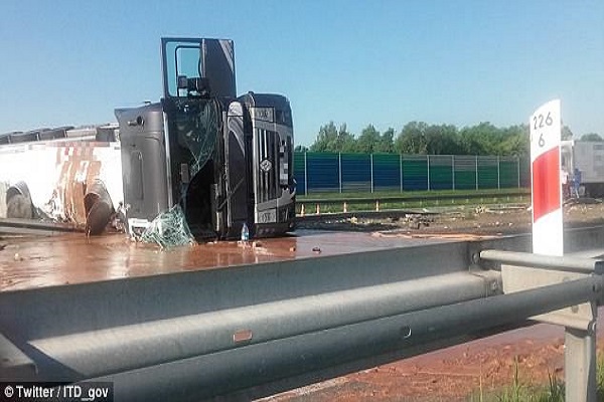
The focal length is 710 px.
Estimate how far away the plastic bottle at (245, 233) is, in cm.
591.0
